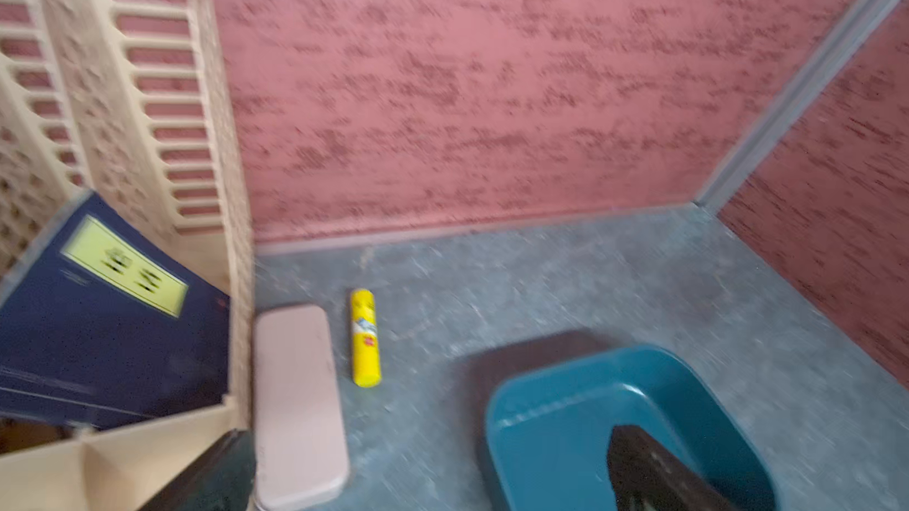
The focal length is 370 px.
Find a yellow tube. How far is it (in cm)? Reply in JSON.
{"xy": [365, 336], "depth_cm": 38.4}
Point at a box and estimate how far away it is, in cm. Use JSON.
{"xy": [567, 421], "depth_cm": 38.5}
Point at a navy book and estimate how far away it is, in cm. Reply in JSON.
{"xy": [88, 318], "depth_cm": 24.7}
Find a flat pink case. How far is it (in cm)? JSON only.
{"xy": [298, 411], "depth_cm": 31.9}
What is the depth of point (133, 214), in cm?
34.8
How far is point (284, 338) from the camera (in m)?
0.359
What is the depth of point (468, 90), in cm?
44.6
